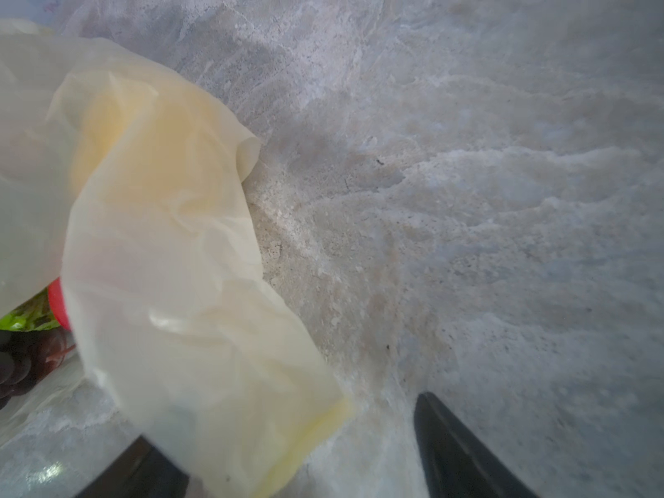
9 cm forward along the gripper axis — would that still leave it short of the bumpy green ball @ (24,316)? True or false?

False.

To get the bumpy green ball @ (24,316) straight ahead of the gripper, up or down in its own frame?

Down.

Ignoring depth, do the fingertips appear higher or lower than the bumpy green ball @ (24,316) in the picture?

Lower.

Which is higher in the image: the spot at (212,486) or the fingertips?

The fingertips.

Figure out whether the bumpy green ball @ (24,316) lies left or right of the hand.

left

